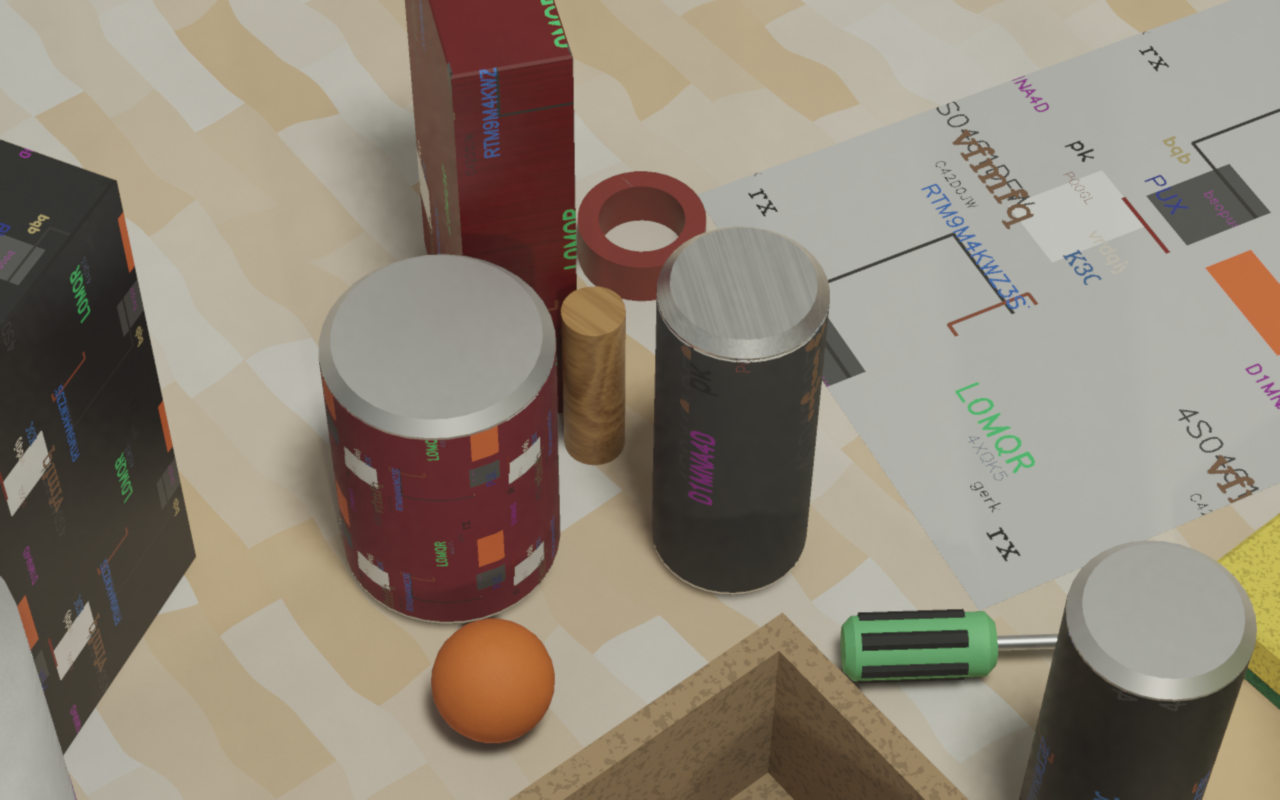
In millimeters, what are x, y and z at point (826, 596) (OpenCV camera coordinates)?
(63, 66, 915)

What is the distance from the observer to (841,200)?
3.368 feet

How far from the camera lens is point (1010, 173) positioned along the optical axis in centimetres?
103.6

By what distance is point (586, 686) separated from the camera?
0.893 metres

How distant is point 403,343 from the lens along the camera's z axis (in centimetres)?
84.0

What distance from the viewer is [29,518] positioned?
79.4cm

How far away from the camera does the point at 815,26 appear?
1085mm

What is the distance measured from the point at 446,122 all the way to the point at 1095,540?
0.267 metres

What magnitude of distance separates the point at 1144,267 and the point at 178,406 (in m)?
0.358

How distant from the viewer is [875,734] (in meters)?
0.795

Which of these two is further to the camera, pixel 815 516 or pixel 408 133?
pixel 408 133

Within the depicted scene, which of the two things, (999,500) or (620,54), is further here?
(620,54)

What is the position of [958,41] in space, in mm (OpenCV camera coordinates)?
(127, -143, 1080)

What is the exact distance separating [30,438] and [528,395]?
0.496 ft

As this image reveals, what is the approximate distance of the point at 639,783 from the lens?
80.9 cm

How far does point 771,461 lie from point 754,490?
0.047 feet
